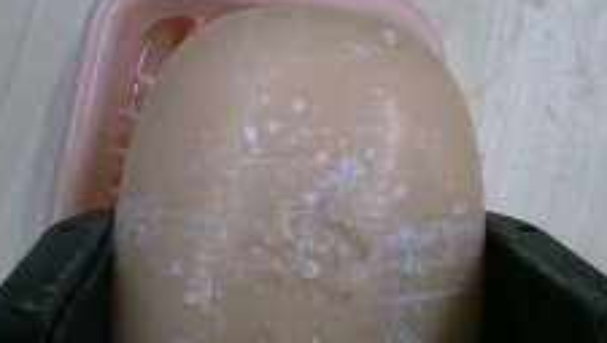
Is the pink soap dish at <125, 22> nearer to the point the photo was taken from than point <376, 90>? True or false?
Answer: false
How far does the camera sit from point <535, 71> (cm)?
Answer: about 17.7 centimeters
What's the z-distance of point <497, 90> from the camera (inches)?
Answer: about 6.9 inches
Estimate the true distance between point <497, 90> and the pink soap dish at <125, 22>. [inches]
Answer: about 4.1 inches
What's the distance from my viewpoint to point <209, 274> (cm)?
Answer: about 7.4 centimeters
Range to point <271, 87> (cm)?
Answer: about 7.8 centimeters
